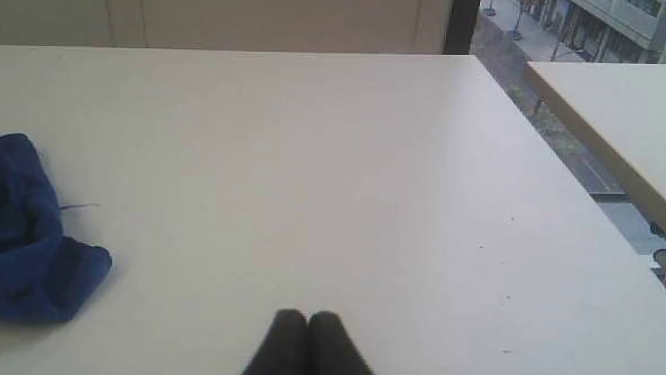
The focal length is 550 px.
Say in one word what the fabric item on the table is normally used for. wiping
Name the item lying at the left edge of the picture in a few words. crumpled dark blue cloth
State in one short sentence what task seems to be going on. A gripper seems to be about to handle a crumpled blue cloth on a table.
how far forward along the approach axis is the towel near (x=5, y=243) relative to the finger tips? 9.2 inches
